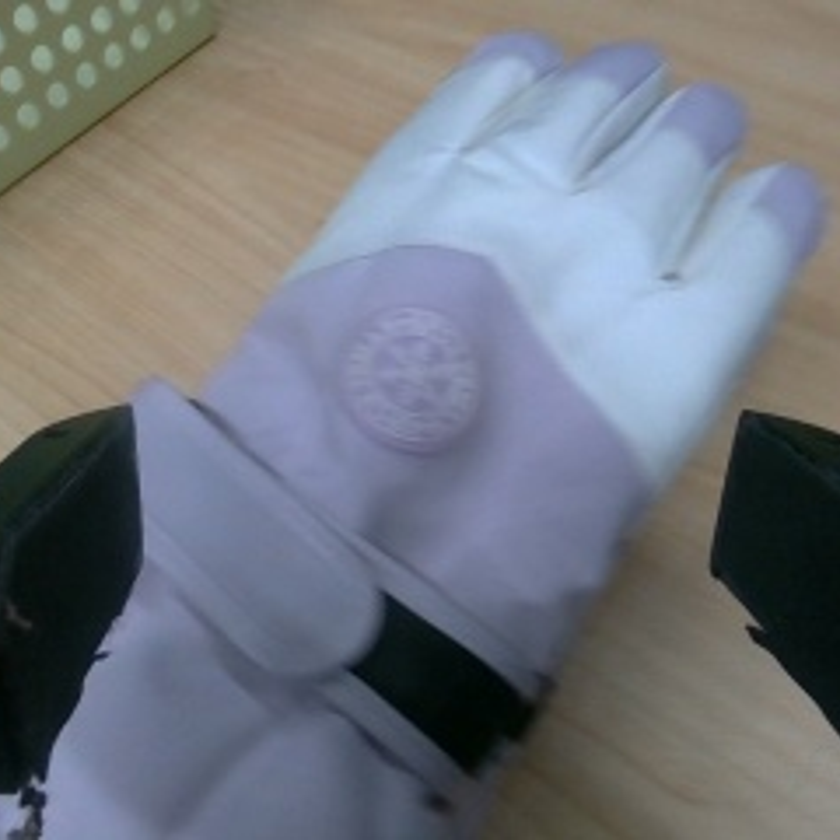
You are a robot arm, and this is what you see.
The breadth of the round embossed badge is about 1 inch.
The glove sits 6 inches from the camera.
